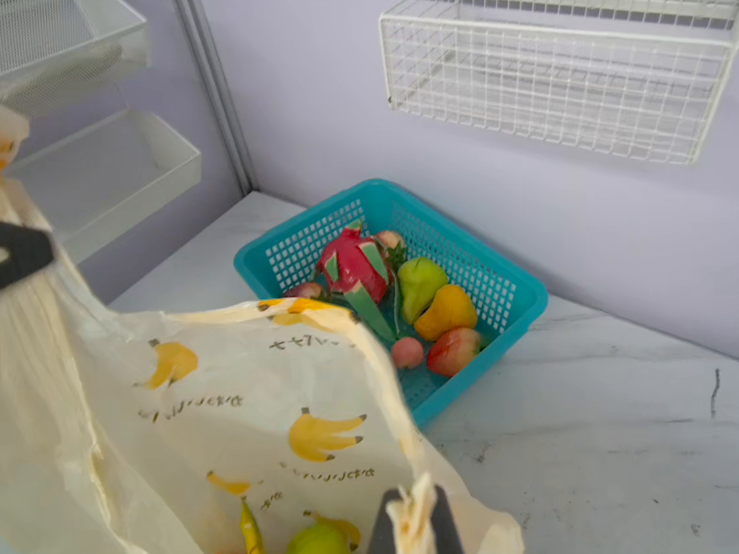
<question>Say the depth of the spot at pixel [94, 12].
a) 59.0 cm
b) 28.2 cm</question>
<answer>a</answer>
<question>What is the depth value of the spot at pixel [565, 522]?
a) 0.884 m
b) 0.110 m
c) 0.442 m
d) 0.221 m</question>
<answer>c</answer>
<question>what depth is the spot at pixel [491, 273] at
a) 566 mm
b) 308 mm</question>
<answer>a</answer>
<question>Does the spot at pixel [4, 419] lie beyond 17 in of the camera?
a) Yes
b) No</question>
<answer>b</answer>
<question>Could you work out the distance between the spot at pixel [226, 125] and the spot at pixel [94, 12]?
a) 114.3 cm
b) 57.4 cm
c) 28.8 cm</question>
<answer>c</answer>
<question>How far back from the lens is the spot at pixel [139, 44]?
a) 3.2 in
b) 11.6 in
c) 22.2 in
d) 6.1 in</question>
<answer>c</answer>
